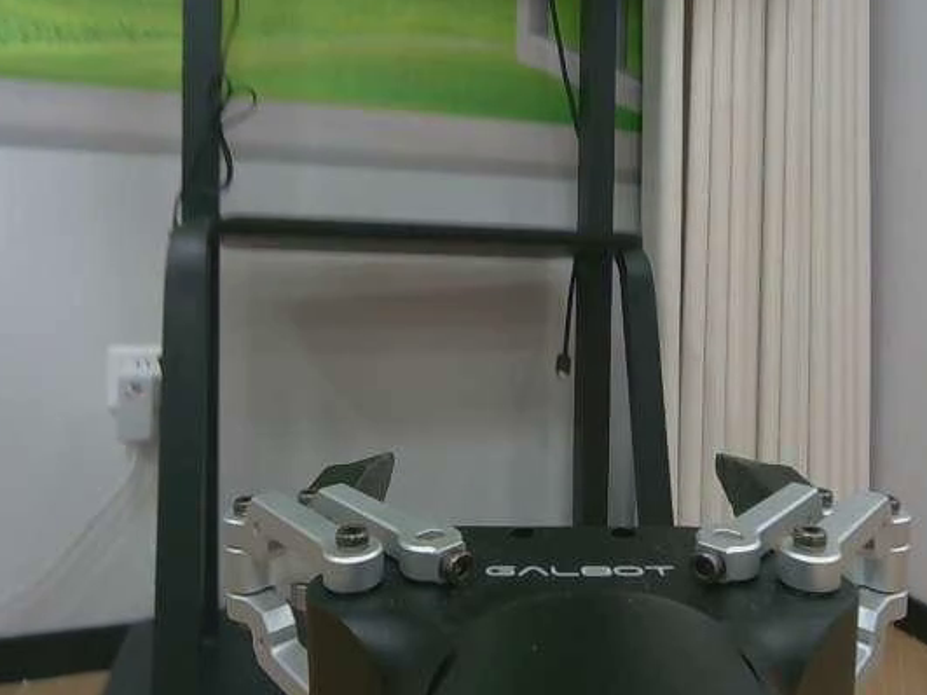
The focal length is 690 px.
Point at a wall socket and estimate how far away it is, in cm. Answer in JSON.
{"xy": [133, 390], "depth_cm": 88.3}
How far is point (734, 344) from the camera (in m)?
1.01
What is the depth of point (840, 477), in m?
1.06
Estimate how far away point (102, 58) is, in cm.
88.3
